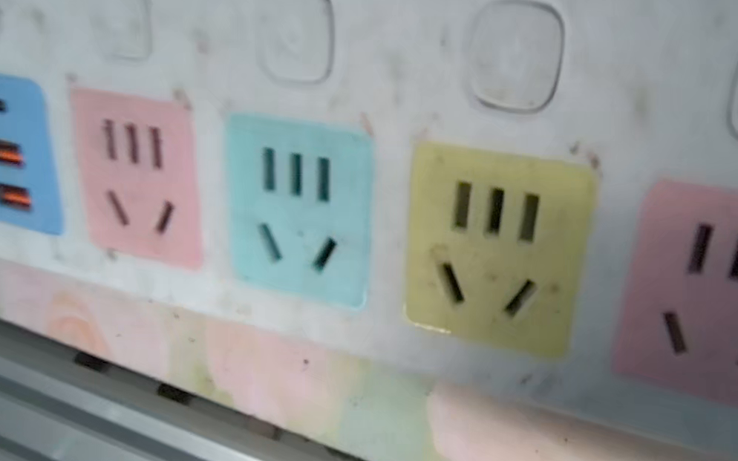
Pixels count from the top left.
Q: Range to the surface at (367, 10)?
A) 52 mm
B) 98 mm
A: B) 98 mm
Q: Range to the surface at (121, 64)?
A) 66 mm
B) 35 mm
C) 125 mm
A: C) 125 mm
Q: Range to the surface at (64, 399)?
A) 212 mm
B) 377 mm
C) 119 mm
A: A) 212 mm
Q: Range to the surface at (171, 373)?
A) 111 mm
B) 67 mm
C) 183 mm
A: C) 183 mm
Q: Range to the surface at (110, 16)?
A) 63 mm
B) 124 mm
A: B) 124 mm
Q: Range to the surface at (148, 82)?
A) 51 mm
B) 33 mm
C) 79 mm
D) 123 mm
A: D) 123 mm
